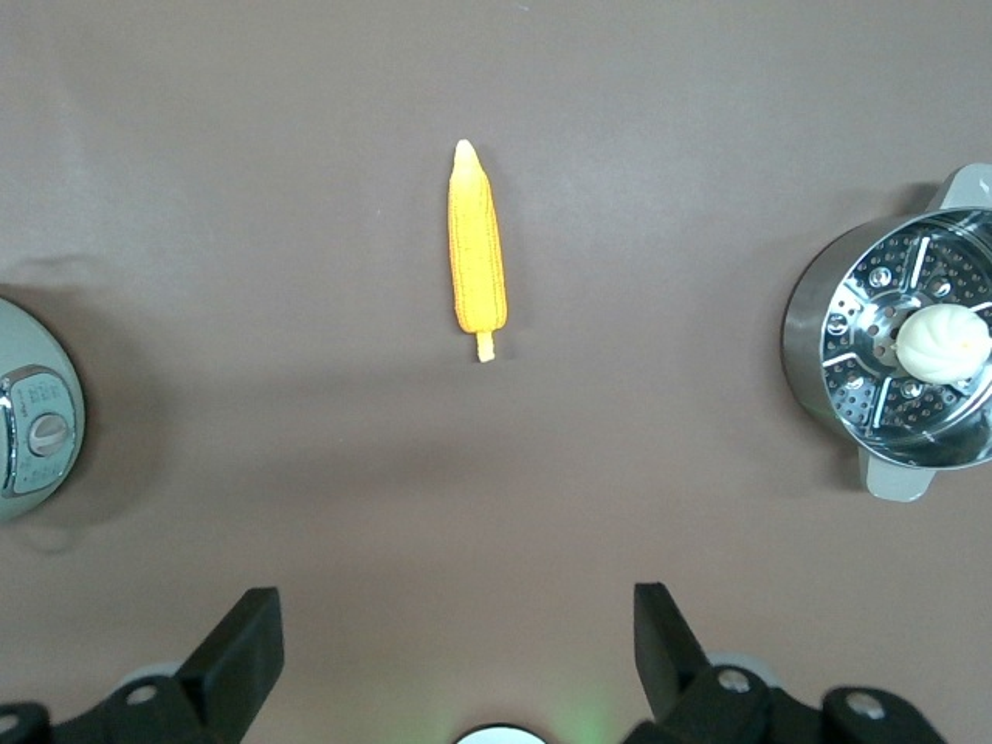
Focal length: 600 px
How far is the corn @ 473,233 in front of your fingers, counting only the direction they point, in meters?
approximately 0.418 meters
